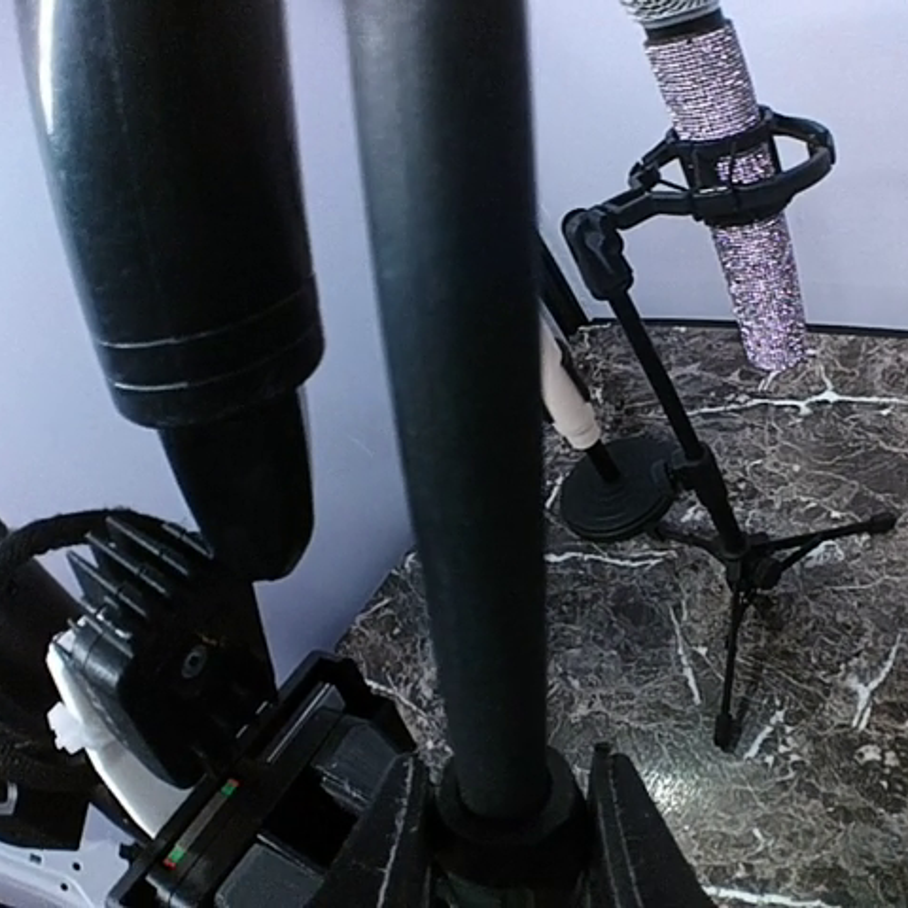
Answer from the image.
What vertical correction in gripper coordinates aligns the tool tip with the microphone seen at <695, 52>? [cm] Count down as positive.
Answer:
-14.0
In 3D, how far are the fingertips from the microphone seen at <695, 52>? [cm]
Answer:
26.3
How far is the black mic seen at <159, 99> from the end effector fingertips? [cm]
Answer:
10.2
